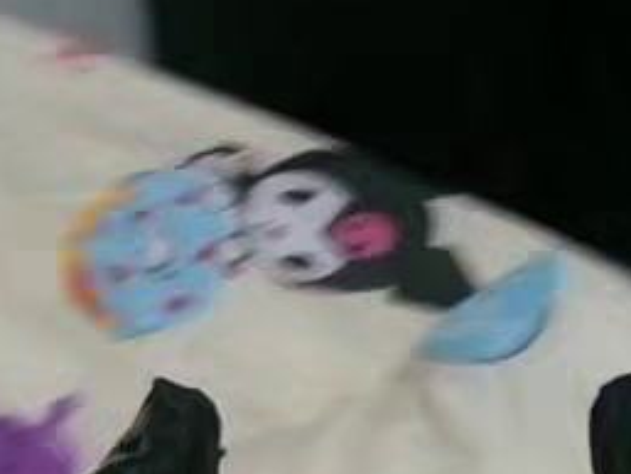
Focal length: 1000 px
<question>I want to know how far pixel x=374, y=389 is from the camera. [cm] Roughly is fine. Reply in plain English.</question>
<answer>Pixel x=374, y=389 appears at a camera distance of 53cm.</answer>
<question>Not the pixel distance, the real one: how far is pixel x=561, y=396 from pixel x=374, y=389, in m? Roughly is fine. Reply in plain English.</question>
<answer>The distance separating pixel x=561, y=396 and pixel x=374, y=389 is roughly 0.10m.</answer>
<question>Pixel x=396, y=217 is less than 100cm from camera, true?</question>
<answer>yes</answer>
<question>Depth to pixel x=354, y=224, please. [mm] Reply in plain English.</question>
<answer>The camera is separated from pixel x=354, y=224 by 677mm.</answer>
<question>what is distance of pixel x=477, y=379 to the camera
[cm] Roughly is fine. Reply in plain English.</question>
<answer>The z-distance from the camera to pixel x=477, y=379 is 49cm.</answer>
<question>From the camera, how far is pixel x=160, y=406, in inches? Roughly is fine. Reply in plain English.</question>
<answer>The estimated depth of pixel x=160, y=406 from the camera is 4in.</answer>
